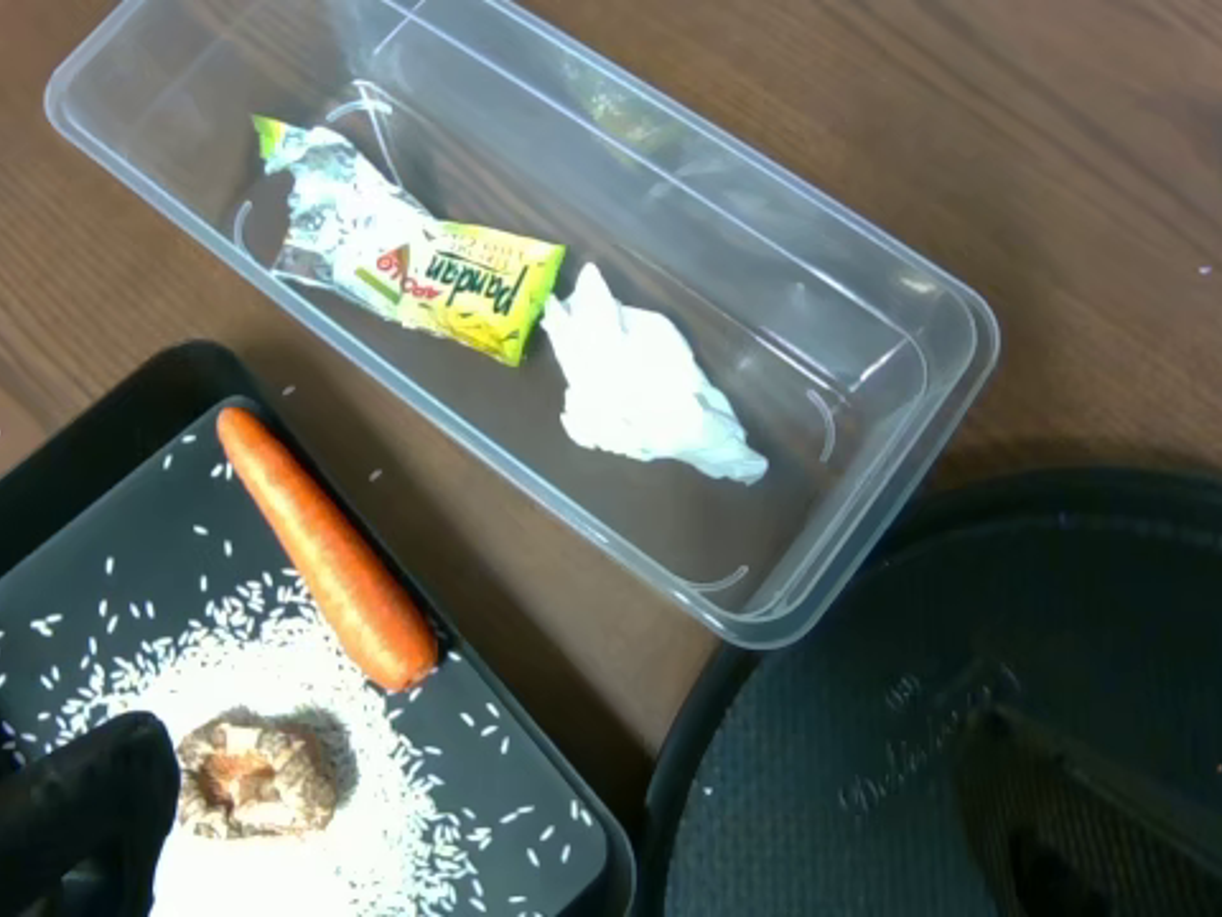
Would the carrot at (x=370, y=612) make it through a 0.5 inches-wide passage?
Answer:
No.
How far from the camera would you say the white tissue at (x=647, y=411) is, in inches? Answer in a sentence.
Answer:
The white tissue at (x=647, y=411) lies at roughly 12.4 inches from the camera.
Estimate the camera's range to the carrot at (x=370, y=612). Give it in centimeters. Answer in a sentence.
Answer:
Looking through the camera, the carrot at (x=370, y=612) is about 31.0 centimeters away.
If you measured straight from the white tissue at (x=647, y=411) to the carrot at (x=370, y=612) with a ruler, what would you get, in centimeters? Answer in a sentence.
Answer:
Going straight from the white tissue at (x=647, y=411) to the carrot at (x=370, y=612) covers 12.9 centimeters.
